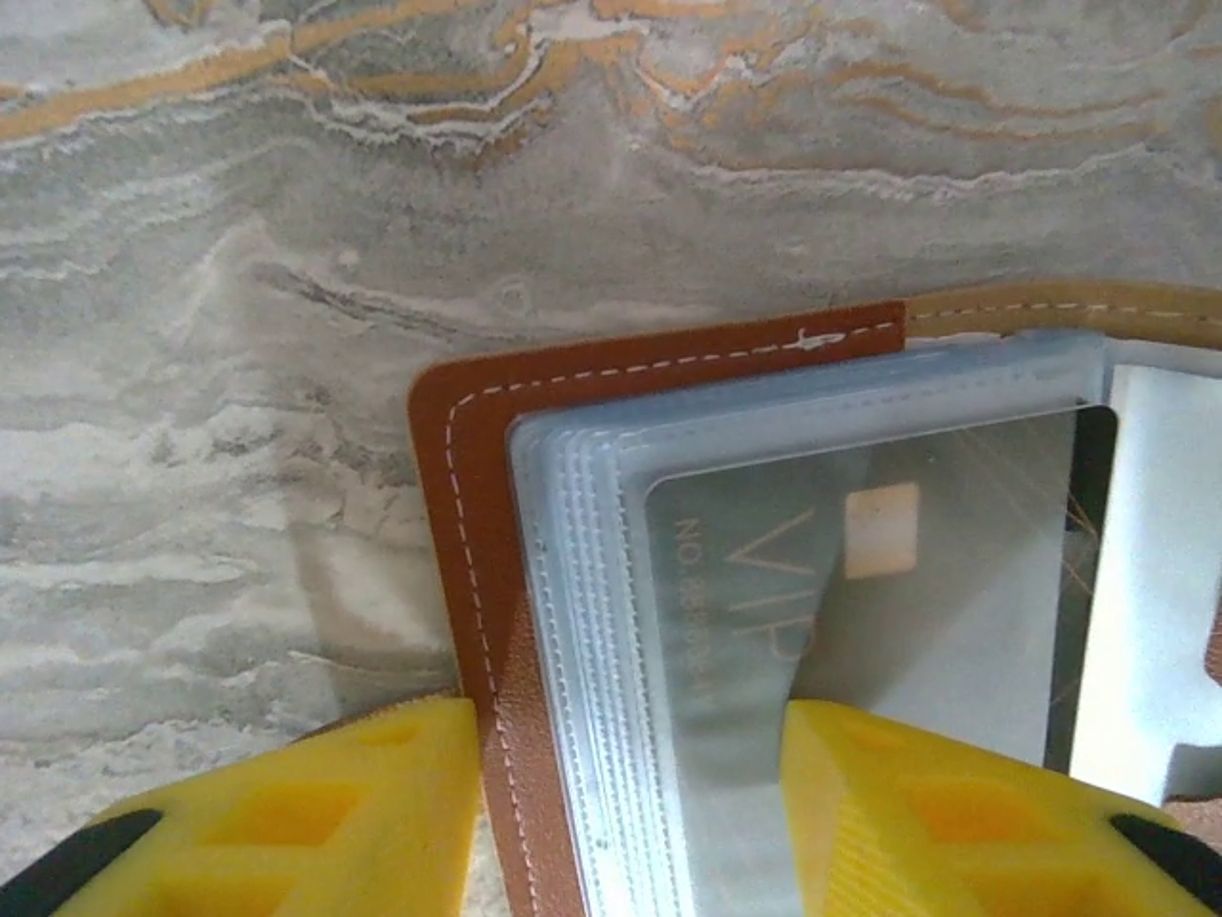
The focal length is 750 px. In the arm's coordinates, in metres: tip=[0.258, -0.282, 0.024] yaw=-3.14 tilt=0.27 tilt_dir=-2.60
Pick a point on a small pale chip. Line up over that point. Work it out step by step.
Small pale chip: at (881, 532)
Where the gripper would land: (630, 741)
Offset right in the image ≈ 0.029 m
Offset up in the image ≈ 0.028 m
Image right, in the arm's axes = (cos(yaw), sin(yaw)) = (cos(-3.14), sin(-3.14)) = (-1.000, -0.002)
Image up, in the arm's axes = (-sin(yaw), cos(yaw)) = (0.002, -1.000)
Move = offset right × image right + offset up × image up = 0.029 × (-1.000, -0.002) + 0.028 × (0.002, -1.000) = (-0.029, -0.028) m
Goal = tip + move = (0.258, -0.282) + (-0.029, -0.028) = (0.229, -0.310) m
Length of the move = √((-0.029)² + (-0.028)²) = 0.040 m
Lined up before moving (within 0.02 m)? 0.040 ≥ 0.02, so no
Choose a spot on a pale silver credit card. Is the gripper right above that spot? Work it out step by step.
Pale silver credit card: at (915, 631)
Where the gripper would land: (630, 741)
Offset right in the image ≈ 0.034 m
Offset up in the image ≈ 0.014 m
Image right, in the arm's axes = (cos(yaw), sin(yaw)) = (cos(-3.14), sin(-3.14)) = (-1.000, -0.002)
Image up, in the arm's axes = (-sin(yaw), cos(yaw)) = (0.002, -1.000)
Move = offset right × image right + offset up × image up = 0.034 × (-1.000, -0.002) + 0.014 × (0.002, -1.000) = (-0.034, -0.014) m
Goal = tip + move = (0.258, -0.282) + (-0.034, -0.014) = (0.224, -0.296) m
Length of the move = √((-0.034)² + (-0.014)²) = 0.037 m
Lined up (within 0.02 m)? 0.037 ≥ 0.02, so no
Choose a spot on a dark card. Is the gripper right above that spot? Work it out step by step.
Dark card: at (1083, 574)
Where the gripper would land: (630, 741)
Offset right in the image ≈ 0.057 m
Offset up in the image ≈ 0.020 m
Image right, in the arm's axes = (cos(yaw), sin(yaw)) = (cos(-3.14), sin(-3.14)) = (-1.000, -0.002)
Image up, in the arm's axes = (-sin(yaw), cos(yaw)) = (0.002, -1.000)
Move = offset right × image right + offset up × image up = 0.057 × (-1.000, -0.002) + 0.020 × (0.002, -1.000) = (-0.057, -0.020) m
Goal = tip + move = (0.258, -0.282) + (-0.057, -0.020) = (0.201, -0.302) m
Length of the move = √((-0.057)² + (-0.020)²) = 0.060 m
Lined up (within 0.02 m)? 0.060 ≥ 0.02, so no
